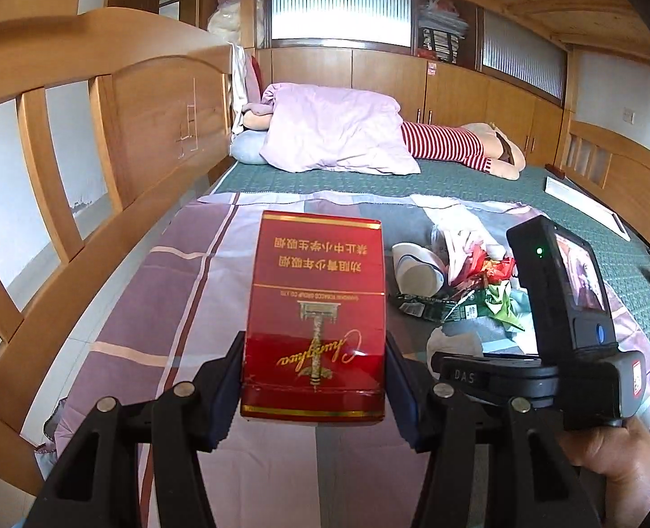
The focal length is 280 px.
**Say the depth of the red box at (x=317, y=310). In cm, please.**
10.6 cm, roughly.

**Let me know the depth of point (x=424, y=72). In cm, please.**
Point (x=424, y=72) sits about 107.2 cm away.

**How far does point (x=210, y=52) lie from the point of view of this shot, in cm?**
That's 57.4 cm.

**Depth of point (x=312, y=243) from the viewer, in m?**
It's about 0.116 m away.

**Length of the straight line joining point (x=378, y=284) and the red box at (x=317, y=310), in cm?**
About 2.8 cm apart.

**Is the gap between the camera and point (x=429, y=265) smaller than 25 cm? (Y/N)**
N

